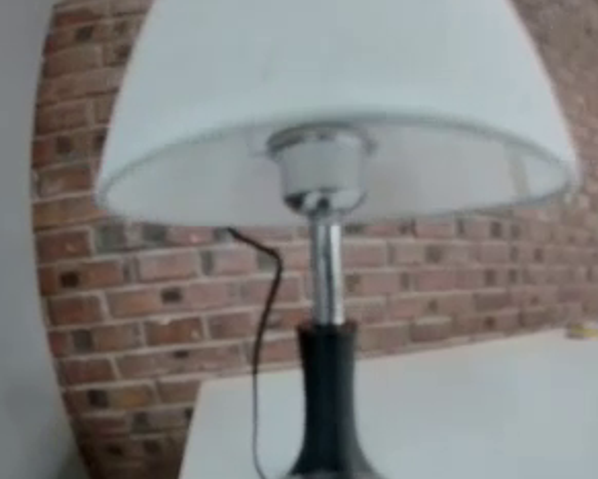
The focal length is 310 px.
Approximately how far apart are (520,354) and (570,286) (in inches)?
22.08

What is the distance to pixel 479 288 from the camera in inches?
25.94

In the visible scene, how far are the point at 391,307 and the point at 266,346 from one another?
0.27 metres

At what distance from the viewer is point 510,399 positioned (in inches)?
11.05

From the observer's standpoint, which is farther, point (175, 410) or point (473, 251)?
point (473, 251)

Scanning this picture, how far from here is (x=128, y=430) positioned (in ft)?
1.57

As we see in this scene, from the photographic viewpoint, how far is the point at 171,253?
0.52m

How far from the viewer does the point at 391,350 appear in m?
0.60

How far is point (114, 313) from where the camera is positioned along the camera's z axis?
494mm

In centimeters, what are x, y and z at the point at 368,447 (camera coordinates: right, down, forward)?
(6.2, 18.3, 22.9)

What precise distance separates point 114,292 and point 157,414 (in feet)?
0.78

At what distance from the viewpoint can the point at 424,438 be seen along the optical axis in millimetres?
233

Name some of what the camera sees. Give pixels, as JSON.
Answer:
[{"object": "lamp", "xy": [333, 46]}]

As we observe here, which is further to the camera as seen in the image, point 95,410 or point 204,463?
point 95,410

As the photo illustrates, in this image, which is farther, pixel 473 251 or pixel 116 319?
pixel 473 251

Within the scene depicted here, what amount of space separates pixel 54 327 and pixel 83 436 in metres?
0.22

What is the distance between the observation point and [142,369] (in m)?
0.50

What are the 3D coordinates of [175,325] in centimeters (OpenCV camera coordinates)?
(-22.0, 14.4, 51.6)
